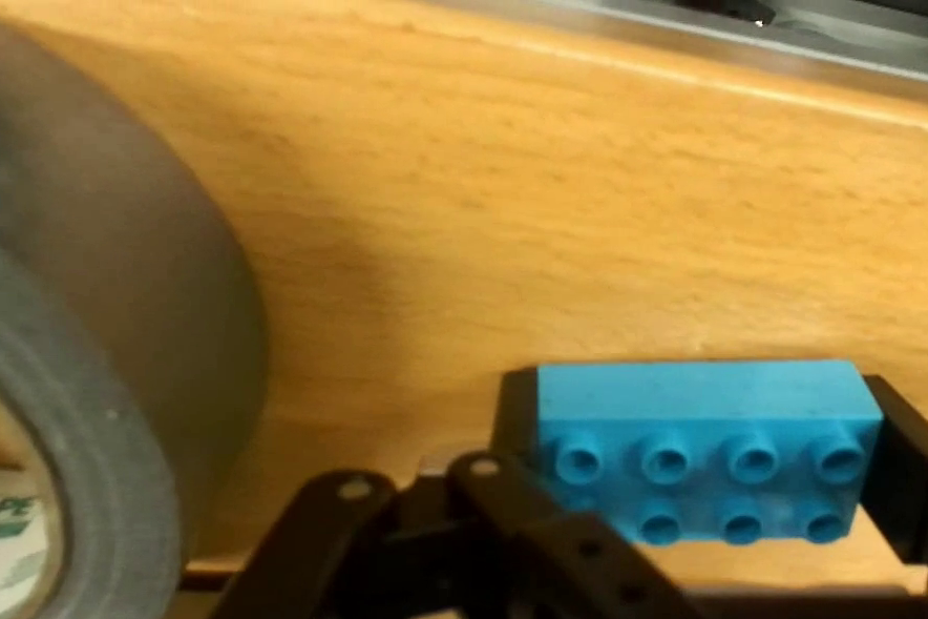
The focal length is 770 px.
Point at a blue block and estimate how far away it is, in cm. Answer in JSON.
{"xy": [705, 452], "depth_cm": 14.4}
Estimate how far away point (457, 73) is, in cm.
12.7
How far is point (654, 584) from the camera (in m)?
0.09
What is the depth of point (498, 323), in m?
0.15
